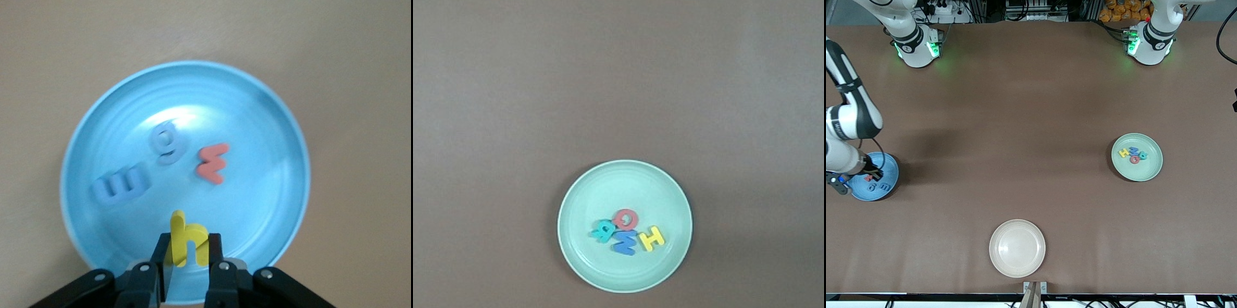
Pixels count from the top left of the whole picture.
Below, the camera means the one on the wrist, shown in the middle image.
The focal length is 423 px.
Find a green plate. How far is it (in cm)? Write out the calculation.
Position in the image: (583, 205)
Edge pixels: (558, 226), (693, 226)
Span in the image = 693 − 558 = 135 px
Actual span ≈ 19.9 cm
Depth = focal length × actual span / span in the image = 423 × 19.9 / 135 = 62.4 cm
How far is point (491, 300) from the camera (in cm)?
65.6
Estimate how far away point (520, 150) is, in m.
0.64
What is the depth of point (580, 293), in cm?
65.5
